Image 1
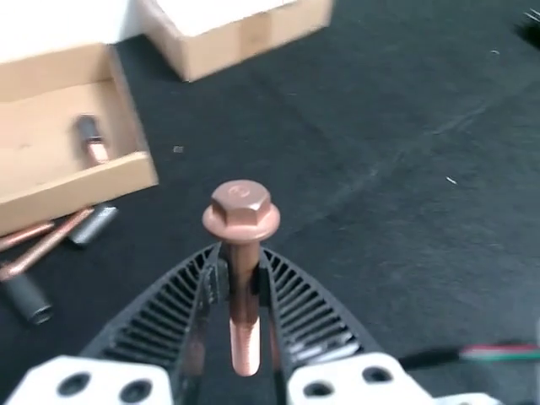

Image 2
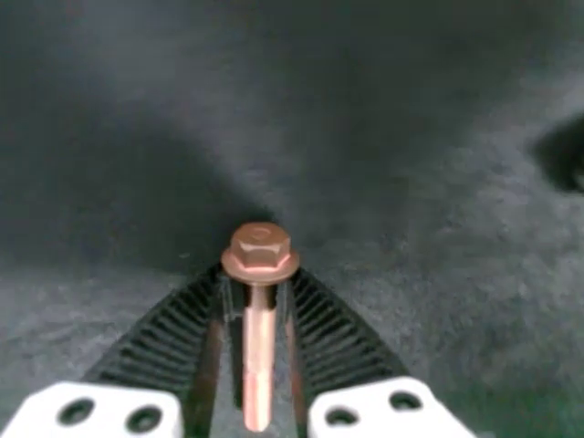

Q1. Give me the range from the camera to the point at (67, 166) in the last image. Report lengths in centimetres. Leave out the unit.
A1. 11.1

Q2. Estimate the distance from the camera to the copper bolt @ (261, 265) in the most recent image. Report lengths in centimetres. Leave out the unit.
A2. 10.8

